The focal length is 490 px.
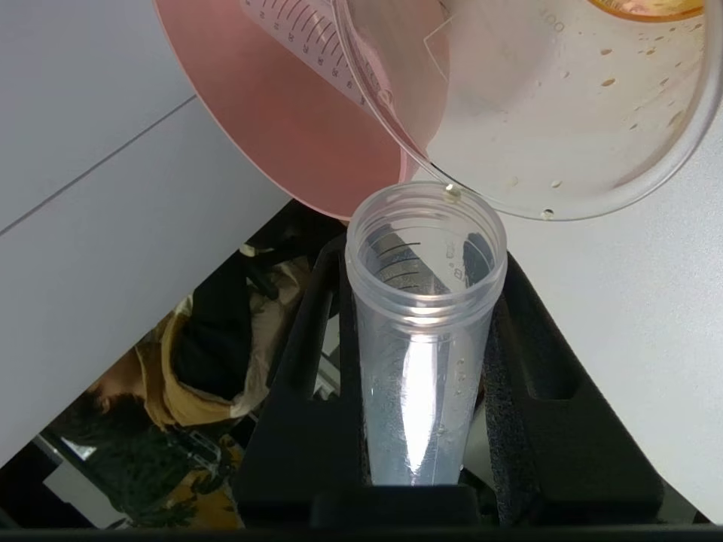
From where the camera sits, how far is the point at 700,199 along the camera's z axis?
199mm

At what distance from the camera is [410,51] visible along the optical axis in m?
0.176

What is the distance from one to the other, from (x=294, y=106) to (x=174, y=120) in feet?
0.614

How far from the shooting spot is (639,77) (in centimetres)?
13.3

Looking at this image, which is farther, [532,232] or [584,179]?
[532,232]

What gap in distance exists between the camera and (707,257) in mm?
216

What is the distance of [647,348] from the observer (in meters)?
0.287

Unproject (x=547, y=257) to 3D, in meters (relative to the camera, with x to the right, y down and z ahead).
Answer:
(0.114, -0.008, 0.293)

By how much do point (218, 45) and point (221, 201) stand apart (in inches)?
14.98

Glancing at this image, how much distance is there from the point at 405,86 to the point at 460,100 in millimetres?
93

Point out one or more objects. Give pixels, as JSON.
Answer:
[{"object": "drained test tube", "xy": [425, 315]}]

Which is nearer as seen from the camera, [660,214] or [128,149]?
[660,214]

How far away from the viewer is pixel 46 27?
0.267m

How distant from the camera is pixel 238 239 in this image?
774 mm

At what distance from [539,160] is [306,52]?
0.138 meters

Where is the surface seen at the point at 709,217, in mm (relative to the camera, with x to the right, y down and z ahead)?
(149, -23, 202)

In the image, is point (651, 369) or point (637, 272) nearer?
point (637, 272)

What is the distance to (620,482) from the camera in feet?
0.208
